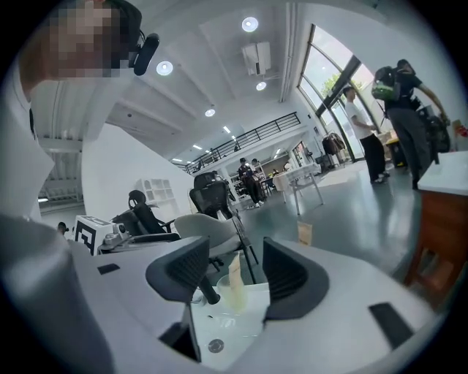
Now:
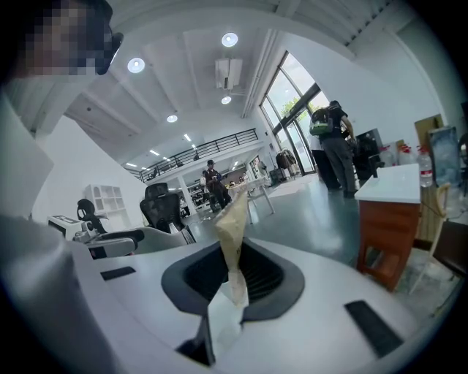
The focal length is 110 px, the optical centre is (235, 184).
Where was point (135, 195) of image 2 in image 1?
[183, 187]
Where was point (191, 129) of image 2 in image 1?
[230, 121]
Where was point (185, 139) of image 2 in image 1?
[225, 132]
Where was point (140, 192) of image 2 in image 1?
[188, 183]
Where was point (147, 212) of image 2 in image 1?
[196, 201]
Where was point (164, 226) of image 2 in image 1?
[212, 213]
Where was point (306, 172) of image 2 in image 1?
[356, 158]
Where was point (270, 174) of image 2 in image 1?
[317, 162]
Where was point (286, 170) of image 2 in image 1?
[334, 156]
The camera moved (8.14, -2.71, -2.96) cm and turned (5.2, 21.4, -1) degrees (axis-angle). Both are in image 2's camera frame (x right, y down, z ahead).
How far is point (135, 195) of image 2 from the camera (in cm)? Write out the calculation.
Same point in image 1: (183, 187)
Lens distortion: too large to triangulate
Depth ≈ 293.4 cm
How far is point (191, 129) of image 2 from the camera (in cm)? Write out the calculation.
Same point in image 1: (230, 121)
Lens distortion: too large to triangulate
Depth ≈ 611.5 cm
